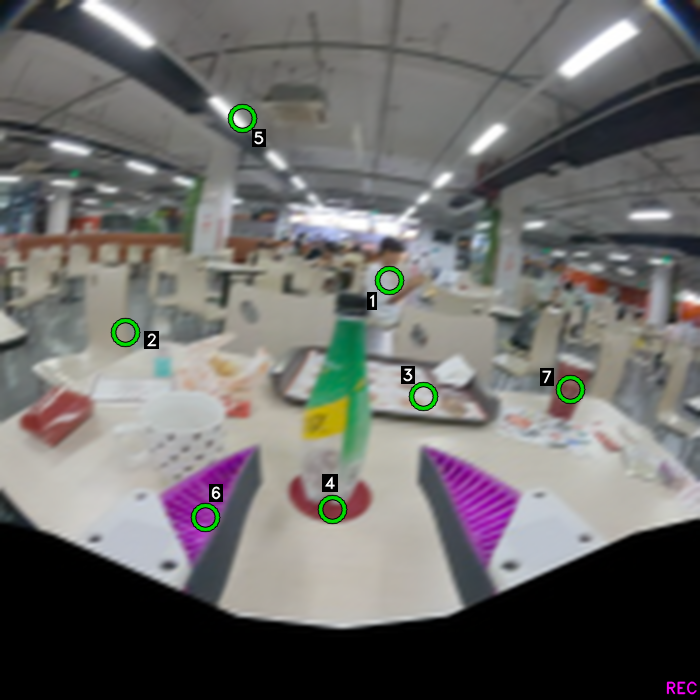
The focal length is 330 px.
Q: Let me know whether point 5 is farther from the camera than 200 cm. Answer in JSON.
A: {"result": true}
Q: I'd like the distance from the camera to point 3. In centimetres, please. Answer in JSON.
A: {"result_cm": 61.7}
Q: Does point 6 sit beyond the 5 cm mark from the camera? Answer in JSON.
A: {"result": true}
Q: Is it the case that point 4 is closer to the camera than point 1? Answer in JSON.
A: {"result": true}
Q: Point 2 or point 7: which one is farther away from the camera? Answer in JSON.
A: {"result": "point 2"}
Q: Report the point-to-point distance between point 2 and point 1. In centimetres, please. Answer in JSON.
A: {"result_cm": 201.1}
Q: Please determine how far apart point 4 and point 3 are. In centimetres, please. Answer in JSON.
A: {"result_cm": 35.6}
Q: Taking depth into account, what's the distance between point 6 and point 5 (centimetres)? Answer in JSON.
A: {"result_cm": 458.0}
